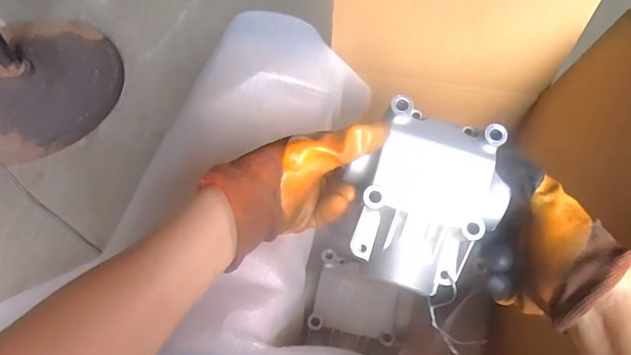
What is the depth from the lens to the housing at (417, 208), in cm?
39.9
